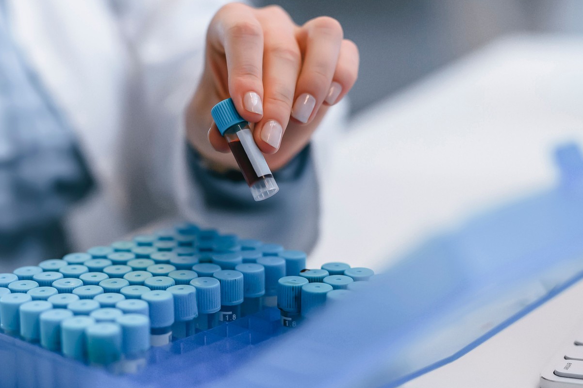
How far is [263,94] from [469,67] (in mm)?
776

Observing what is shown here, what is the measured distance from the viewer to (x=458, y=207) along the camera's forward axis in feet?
1.96

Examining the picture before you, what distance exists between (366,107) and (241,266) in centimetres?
212

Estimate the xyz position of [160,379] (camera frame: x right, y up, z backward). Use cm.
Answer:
(-5, -7, -28)

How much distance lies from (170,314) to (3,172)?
0.37 meters

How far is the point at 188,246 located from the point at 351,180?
1.00ft

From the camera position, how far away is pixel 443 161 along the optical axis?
0.70m

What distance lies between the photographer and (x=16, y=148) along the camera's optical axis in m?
0.61

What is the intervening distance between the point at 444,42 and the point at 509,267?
8.42 feet

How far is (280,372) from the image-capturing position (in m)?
0.26

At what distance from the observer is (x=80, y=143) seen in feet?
2.13

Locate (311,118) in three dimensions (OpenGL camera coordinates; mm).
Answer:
(11, 42, -412)

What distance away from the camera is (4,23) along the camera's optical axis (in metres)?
0.62

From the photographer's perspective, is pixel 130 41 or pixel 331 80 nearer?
pixel 331 80

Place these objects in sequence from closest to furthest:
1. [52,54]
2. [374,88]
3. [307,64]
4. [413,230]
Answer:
[307,64] < [413,230] < [52,54] < [374,88]

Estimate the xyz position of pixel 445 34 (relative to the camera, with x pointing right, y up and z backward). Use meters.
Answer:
(0.55, 0.58, -2.70)

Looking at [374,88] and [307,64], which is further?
[374,88]

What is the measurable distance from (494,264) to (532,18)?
8.37 feet

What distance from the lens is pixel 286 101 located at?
0.37m

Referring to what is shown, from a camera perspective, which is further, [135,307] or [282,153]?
[282,153]

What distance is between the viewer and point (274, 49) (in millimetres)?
394

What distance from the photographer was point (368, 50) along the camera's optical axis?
266 centimetres

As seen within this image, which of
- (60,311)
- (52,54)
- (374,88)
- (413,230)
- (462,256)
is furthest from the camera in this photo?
(374,88)
